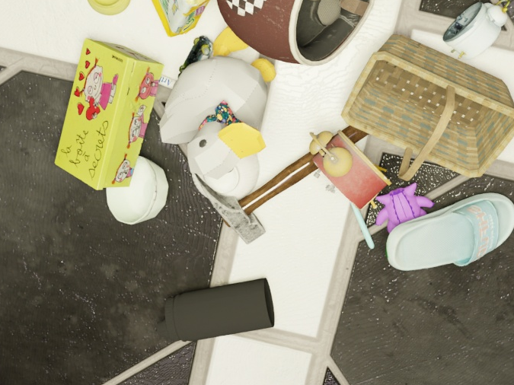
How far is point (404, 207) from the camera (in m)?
1.157
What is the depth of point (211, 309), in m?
1.179
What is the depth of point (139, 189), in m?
1.153
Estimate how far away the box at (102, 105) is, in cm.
113.4
